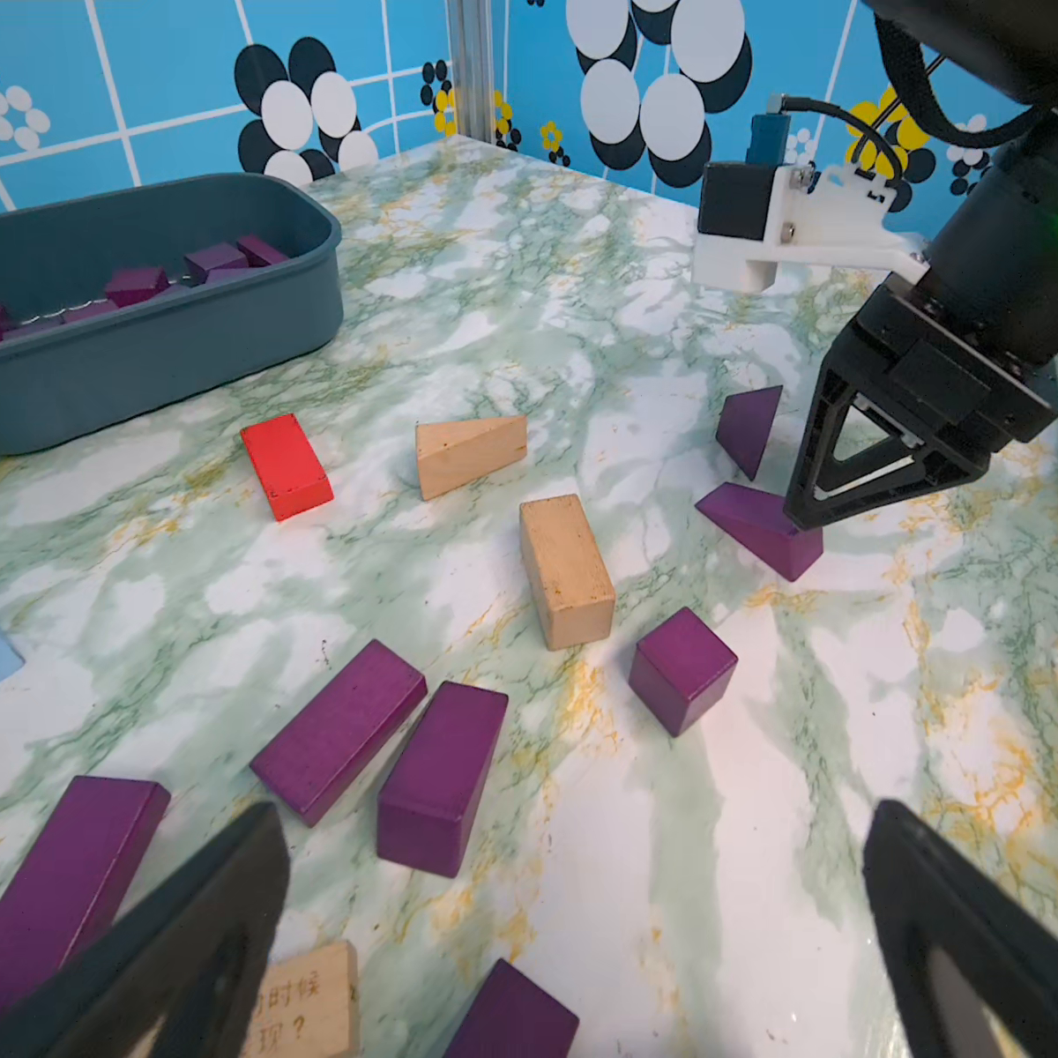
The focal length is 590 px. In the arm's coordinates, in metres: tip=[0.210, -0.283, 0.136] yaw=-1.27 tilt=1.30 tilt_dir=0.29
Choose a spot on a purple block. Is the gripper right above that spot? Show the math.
Purple block: pixel (510, 1011)
Spot straight below the gripper: (546, 993)
Offset right in the picture ≈ -0.011 m
Offset up in the picture ≈ -0.004 m
Picture right, in the arm's axes = (cos(yaw), sin(yaw)) = (cos(-1.27), sin(-1.27)) = (0.296, -0.955)
Picture up, in the arm's axes = (-sin(yaw), cos(yaw)) = (0.955, 0.296)
Move = offset right · picture right + offset up · picture up = -0.011 · (0.296, -0.955) + (-0.004) · (0.955, 0.296) = (-0.007, 0.009) m
Goal = tip + move = (0.210, -0.283) + (-0.007, 0.009) = (0.203, -0.274) m
Distance to move = √((-0.007)² + 0.009²) = 0.011 m
Lined up (within 0.02 m)? 0.011 < 0.02, so yes
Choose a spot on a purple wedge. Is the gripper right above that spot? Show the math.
Purple wedge: pixel (761, 534)
Spot straight below the gripper: (546, 993)
Offset right in the picture ≈ 0.103 m
Offset up in the picture ≈ 0.169 m
Picture right, in the arm's axes = (cos(yaw), sin(yaw)) = (cos(-1.27), sin(-1.27)) = (0.296, -0.955)
Picture up, in the arm's axes = (-sin(yaw), cos(yaw)) = (0.955, 0.296)
Move = offset right · picture right + offset up · picture up = 0.103 · (0.296, -0.955) + 0.169 · (0.955, 0.296) = (0.192, -0.048) m
Goal = tip + move = (0.210, -0.283) + (0.192, -0.048) = (0.402, -0.331) m
Distance to move = √(0.192² + (-0.048)²) = 0.198 m
Lined up (within 0.02 m)? 0.198 ≥ 0.02, so no
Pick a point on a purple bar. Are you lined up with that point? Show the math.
Purple bar: pixel (442, 777)
Spot straight below the gripper: (546, 993)
Offset right in the picture ≈ -0.038 m
Offset up in the picture ≈ 0.053 m
Picture right, in the arm's axes = (cos(yaw), sin(yaw)) = (cos(-1.27), sin(-1.27)) = (0.296, -0.955)
Picture up, in the arm's axes = (-sin(yaw), cos(yaw)) = (0.955, 0.296)
Move = offset right · picture right + offset up · picture up = -0.038 · (0.296, -0.955) + 0.053 · (0.955, 0.296) = (0.039, 0.052) m
Goal = tip + move = (0.210, -0.283) + (0.039, 0.052) = (0.249, -0.231) m
Distance to move = √(0.039² + 0.052²) = 0.065 m
Lined up (within 0.02 m)? 0.065 ≥ 0.02, so no
